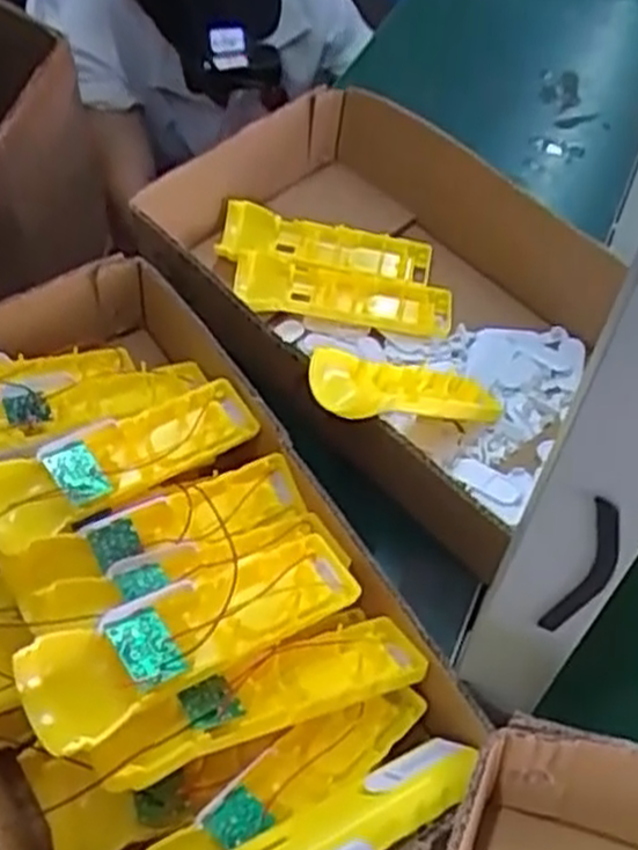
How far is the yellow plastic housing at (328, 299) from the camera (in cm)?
68.1
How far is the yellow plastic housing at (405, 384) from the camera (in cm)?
58.7
